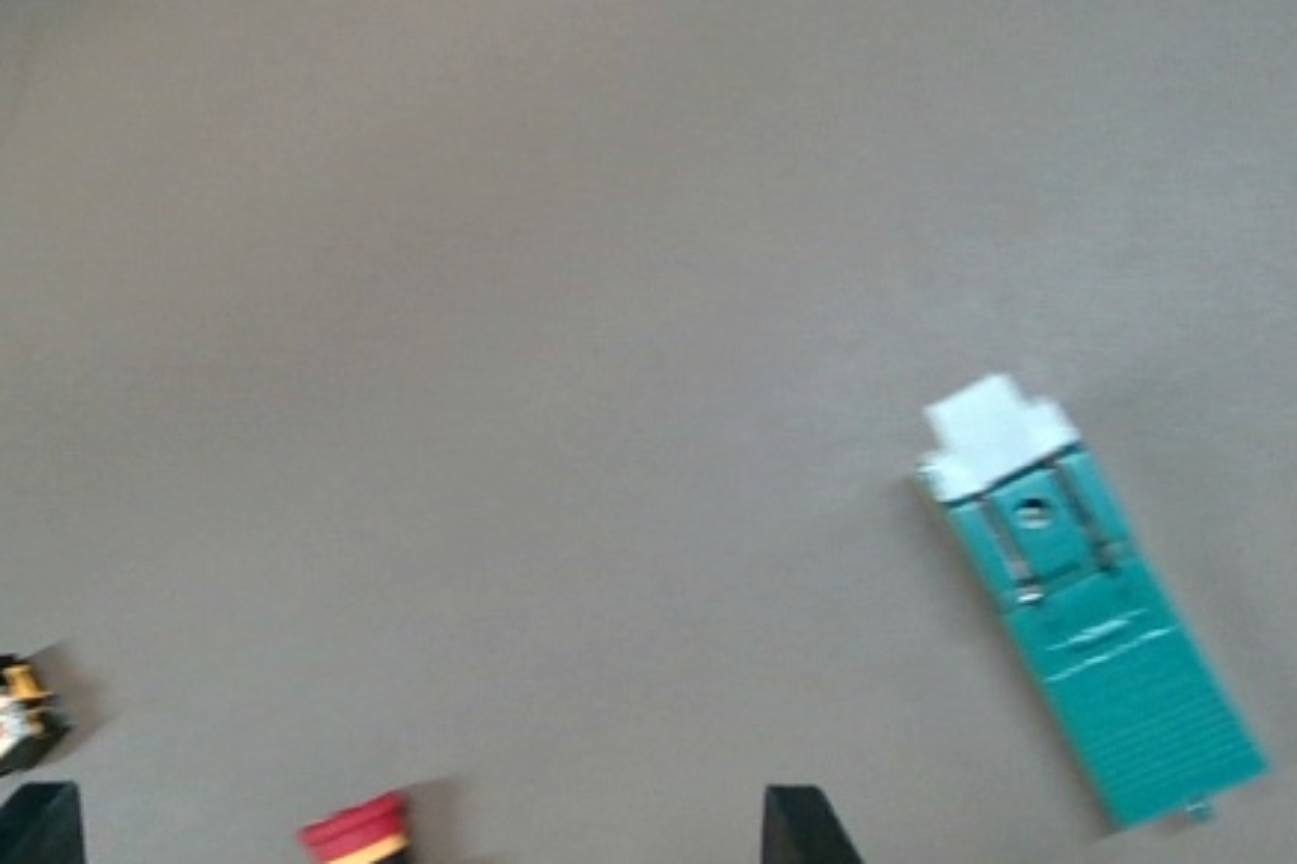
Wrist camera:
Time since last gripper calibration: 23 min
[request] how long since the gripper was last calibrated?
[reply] 23 min
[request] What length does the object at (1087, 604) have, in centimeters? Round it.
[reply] 13 cm
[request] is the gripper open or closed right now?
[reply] Open
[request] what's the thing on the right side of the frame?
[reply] It's a long teal piece with ridges and a white end, but I can't tell exactly what it is.
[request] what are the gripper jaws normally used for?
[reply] They're used to grasp and hold objects.
